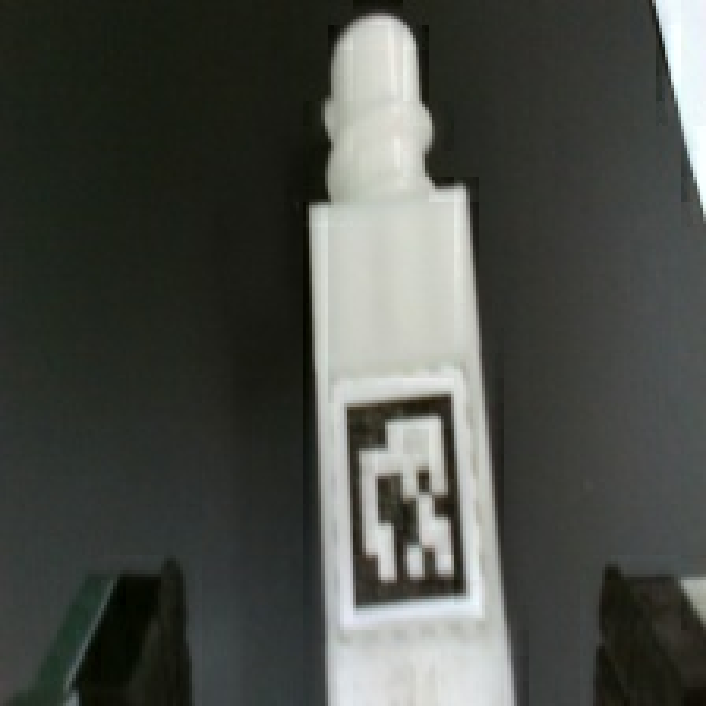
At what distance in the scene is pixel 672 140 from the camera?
0.13 metres

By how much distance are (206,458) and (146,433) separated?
0.01 meters

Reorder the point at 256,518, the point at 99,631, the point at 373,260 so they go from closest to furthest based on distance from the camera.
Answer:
1. the point at 99,631
2. the point at 373,260
3. the point at 256,518

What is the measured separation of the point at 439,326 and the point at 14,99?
4.85 inches

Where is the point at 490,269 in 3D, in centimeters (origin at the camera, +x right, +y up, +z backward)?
(3.3, 1.1, -12.6)

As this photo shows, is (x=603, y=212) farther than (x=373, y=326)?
Yes

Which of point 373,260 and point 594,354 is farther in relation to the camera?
point 594,354

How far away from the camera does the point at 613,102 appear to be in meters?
0.13

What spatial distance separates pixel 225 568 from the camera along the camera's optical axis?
0.12 meters

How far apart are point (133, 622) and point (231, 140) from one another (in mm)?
80

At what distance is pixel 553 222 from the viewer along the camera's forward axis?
0.421 feet

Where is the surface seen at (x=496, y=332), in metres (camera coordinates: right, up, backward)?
(0.034, 0.002, -0.124)

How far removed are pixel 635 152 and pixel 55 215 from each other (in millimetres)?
152

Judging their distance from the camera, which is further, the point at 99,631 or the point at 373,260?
the point at 373,260

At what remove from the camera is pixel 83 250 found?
128 mm

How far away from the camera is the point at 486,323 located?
0.12m

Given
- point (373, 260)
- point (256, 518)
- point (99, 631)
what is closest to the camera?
point (99, 631)

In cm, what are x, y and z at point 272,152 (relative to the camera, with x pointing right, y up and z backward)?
(-2.3, 2.9, -13.2)

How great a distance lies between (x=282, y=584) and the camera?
0.12 meters

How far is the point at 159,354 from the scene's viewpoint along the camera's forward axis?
0.406 ft

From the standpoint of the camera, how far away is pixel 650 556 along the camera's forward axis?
0.377 feet

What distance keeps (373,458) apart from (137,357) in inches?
2.72

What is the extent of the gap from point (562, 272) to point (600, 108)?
0.096 feet
